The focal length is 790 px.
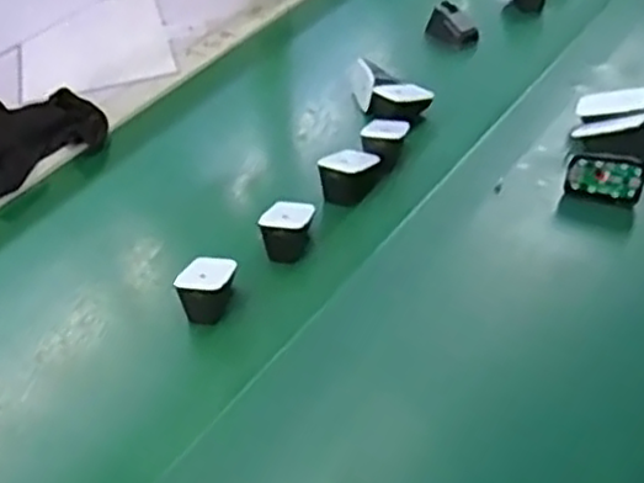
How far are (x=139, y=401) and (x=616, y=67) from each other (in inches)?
27.83

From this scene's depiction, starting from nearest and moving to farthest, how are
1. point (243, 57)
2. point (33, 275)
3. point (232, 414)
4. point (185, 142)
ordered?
point (232, 414) → point (33, 275) → point (185, 142) → point (243, 57)

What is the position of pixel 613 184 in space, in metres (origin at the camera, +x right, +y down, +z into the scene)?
(0.276, -0.049, 0.827)

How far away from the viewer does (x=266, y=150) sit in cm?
104.4

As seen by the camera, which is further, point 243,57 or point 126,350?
point 243,57

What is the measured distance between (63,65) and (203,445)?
0.649 metres

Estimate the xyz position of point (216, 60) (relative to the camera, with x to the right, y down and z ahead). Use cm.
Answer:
(-14.9, -23.9, 111.2)

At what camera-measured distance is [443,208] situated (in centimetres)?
82.9

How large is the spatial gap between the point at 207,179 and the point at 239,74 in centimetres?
20.4

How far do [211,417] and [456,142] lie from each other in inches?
16.64

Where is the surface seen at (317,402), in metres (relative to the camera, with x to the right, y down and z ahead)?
(-0.006, 0.147, 0.712)

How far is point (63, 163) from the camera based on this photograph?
0.927m

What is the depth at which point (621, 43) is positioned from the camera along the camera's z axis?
3.612 feet

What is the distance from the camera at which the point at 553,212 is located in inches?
32.56

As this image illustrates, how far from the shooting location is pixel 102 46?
1161 millimetres

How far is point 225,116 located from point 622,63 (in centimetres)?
48.6

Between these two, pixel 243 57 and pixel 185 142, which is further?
pixel 243 57

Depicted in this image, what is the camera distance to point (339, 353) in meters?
0.731

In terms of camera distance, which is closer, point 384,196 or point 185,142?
point 384,196

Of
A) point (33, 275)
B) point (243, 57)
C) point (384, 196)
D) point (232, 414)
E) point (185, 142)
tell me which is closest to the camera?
point (232, 414)

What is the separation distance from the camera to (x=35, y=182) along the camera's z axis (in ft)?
2.965

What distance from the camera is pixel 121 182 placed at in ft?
3.037

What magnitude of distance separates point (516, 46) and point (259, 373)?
0.625m
